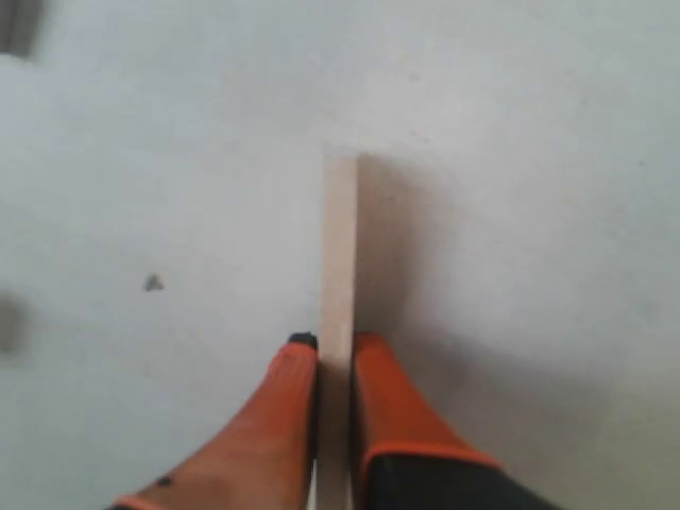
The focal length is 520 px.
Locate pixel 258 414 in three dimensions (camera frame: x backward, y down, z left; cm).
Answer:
(-8.3, 2.9, 1.3)

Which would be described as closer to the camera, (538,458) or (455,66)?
(455,66)

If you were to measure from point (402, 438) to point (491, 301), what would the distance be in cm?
5.7

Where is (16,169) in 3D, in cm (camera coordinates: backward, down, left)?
(-11.7, -1.4, 7.1)

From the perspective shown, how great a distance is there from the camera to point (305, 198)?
0.12 meters

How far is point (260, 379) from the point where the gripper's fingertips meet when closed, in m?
0.02

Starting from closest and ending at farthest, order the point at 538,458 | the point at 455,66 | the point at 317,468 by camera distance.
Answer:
the point at 317,468 → the point at 455,66 → the point at 538,458

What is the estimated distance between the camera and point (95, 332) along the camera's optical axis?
12.7cm

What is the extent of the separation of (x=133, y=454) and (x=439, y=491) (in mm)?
101

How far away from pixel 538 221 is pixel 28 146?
11.4cm

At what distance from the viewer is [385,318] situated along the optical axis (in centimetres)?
12.5

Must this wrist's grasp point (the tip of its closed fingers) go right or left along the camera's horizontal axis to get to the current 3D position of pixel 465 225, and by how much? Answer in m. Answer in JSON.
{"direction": "right", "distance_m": 0.029}

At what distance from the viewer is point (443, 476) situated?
65 millimetres

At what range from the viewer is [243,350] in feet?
0.42

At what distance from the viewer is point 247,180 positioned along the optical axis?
0.383 feet

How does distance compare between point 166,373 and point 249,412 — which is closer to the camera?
point 249,412

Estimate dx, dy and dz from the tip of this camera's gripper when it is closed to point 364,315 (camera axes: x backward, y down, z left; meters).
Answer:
(-0.004, -0.012, -0.007)

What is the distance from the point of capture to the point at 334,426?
0.10 m

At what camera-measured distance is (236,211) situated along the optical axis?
11.9cm

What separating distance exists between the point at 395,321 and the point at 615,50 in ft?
0.24

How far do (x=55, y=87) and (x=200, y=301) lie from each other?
0.06 m

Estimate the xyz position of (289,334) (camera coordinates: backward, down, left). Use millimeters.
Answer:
(-126, 24, 12)

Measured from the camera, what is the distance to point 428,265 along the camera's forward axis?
12.1 cm

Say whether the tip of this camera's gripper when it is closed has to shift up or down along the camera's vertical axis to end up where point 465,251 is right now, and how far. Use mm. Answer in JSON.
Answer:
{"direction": "up", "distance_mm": 28}

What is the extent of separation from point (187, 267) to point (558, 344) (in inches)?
3.52

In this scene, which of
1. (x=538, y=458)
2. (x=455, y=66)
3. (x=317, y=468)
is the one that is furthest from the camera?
(x=538, y=458)
